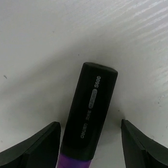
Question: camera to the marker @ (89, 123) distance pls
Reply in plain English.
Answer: Looks like 135 millimeters.

